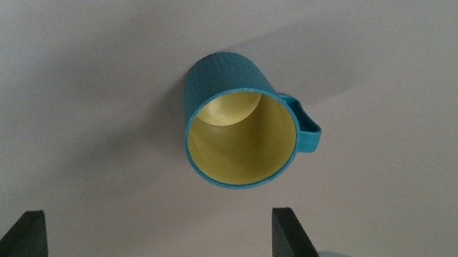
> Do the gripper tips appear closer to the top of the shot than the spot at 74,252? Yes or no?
Yes.
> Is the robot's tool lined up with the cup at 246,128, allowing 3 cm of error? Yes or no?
No
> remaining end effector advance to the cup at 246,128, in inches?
Along the gripper's pointing direction, the cup at 246,128 lies ahead of the fingertips by 7.6 in.
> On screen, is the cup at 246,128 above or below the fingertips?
In the camera image, the cup at 246,128 is above the fingertips.
